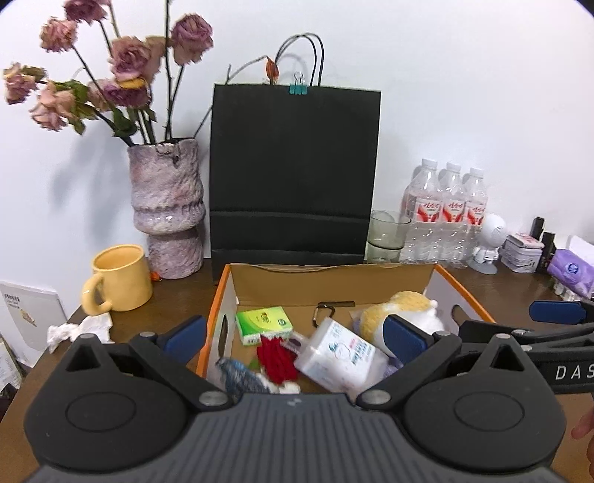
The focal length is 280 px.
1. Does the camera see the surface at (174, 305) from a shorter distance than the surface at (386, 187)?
Yep
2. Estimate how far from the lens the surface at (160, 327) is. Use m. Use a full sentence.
The image puts the surface at (160, 327) at a depth of 0.355 m.
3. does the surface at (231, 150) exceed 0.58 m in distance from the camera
Nope
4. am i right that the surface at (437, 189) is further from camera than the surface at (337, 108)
Yep
